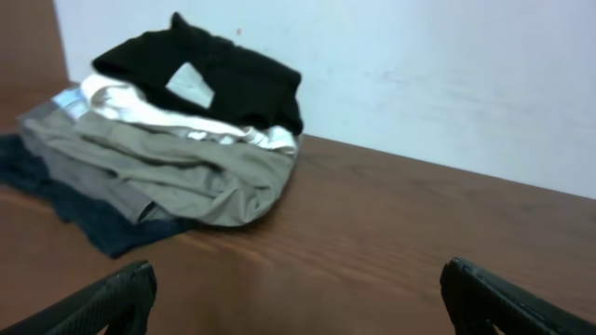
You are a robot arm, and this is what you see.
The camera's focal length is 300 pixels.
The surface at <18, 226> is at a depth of 295 mm.
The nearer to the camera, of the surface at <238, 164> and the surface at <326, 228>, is the surface at <238, 164>.
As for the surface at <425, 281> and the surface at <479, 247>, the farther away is the surface at <479, 247>.
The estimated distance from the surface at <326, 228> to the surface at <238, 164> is 149 mm.
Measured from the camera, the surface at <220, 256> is 312 mm away.
